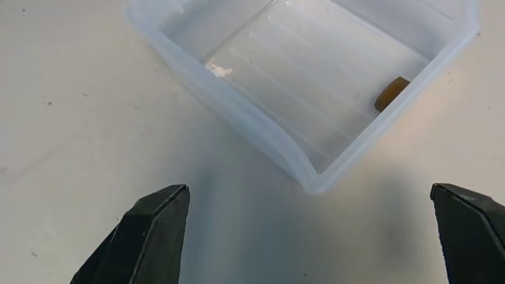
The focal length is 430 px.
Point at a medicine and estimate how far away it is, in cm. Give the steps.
Pixel: (399, 84)
Edges: (375, 108), (404, 79)
Apparent size = sqrt((404 - 375)^2 + (108 - 79)^2) = 41 px
Real size: about 1.8 cm
Distance from the camera = focal length * real size / apparent size = 430 * 1.8 / 41 = 18.9 cm
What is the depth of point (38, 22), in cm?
23.1
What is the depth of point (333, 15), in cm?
20.2
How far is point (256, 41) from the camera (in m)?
0.202
